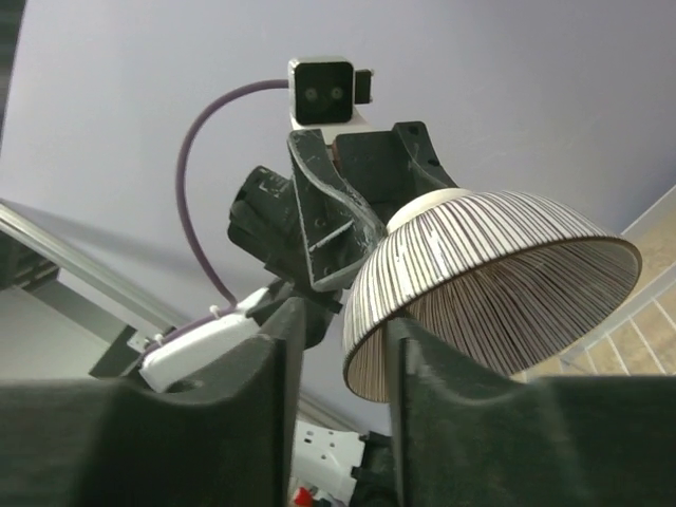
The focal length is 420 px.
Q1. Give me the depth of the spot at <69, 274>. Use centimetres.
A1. about 83.6 centimetres

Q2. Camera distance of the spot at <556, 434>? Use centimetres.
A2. about 3.2 centimetres

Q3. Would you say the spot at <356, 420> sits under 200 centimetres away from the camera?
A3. yes

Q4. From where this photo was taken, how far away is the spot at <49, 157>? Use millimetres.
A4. about 749 millimetres

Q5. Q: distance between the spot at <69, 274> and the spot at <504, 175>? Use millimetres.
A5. about 840 millimetres

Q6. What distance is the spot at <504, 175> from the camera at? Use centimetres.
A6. about 59.1 centimetres

